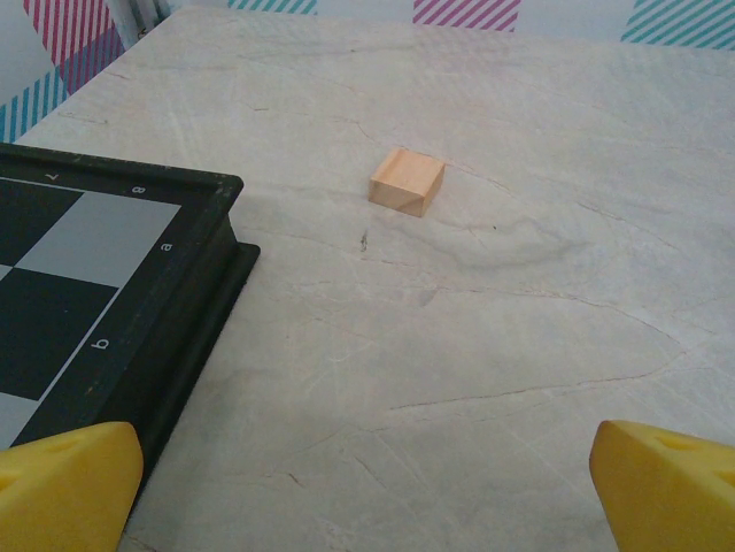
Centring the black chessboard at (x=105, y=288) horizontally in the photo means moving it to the right.
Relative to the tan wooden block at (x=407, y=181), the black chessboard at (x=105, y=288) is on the left in the image.
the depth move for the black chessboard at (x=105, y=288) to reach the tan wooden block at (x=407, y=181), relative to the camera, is farther
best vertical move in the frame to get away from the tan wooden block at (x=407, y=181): down
